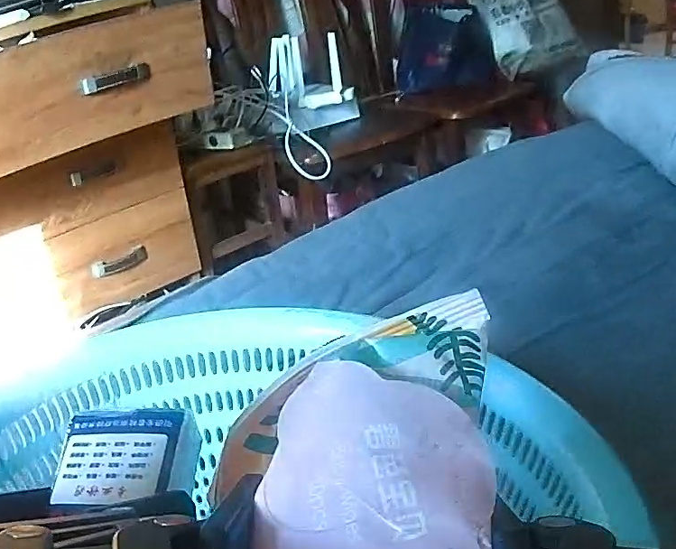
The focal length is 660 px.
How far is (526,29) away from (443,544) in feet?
6.803

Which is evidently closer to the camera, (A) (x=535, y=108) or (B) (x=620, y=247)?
(B) (x=620, y=247)

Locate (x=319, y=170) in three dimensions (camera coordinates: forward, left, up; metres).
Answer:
(1.462, 0.042, 0.227)

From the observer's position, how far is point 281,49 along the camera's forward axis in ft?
5.325

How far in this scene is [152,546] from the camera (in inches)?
3.26

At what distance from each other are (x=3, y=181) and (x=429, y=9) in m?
1.396

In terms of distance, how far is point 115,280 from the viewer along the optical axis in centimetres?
130.2

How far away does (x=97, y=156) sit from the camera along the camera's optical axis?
1.206 metres

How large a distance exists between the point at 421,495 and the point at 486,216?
75.0cm

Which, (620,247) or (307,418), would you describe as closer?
(307,418)

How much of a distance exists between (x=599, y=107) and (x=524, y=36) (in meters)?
0.953

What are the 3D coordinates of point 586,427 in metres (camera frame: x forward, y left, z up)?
(0.302, -0.119, -0.072)

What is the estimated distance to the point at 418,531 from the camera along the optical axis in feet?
0.320

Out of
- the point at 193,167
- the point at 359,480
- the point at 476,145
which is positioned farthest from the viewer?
the point at 476,145

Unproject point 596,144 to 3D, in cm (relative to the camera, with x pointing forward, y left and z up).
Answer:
(104.9, -42.4, 22.2)

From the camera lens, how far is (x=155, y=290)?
53.89 inches

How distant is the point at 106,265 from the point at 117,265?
0.075 ft

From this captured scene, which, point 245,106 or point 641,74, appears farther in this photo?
point 245,106

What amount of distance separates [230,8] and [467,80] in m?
0.716

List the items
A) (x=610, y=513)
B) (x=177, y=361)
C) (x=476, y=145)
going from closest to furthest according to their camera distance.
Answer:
(x=610, y=513) → (x=177, y=361) → (x=476, y=145)

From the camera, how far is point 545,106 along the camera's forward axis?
2048mm

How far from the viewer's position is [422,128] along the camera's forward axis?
1654 millimetres

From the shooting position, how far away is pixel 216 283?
73.0 centimetres
